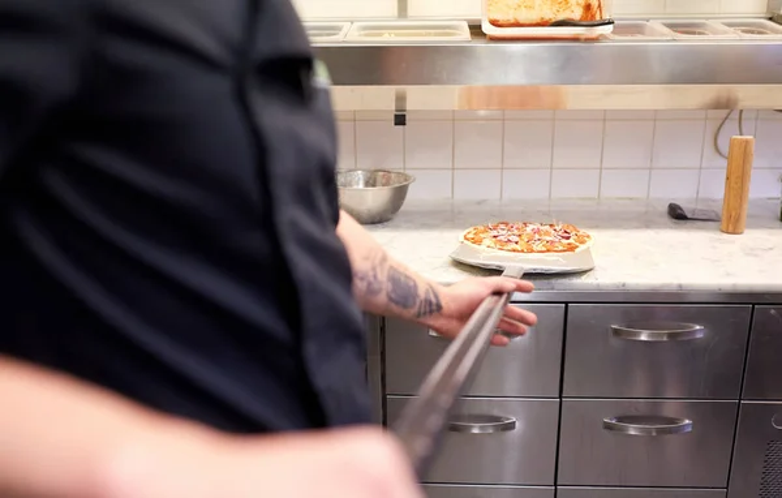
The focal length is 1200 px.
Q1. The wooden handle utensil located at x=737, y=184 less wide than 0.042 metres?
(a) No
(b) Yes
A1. a

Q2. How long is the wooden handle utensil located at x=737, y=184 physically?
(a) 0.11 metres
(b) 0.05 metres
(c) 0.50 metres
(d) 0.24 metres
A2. d

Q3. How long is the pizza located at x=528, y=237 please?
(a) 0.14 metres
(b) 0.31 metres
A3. b

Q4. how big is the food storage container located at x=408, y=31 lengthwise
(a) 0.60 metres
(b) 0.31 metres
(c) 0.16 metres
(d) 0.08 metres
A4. b

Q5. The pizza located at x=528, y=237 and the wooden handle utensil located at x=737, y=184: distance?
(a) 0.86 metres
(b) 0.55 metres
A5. b

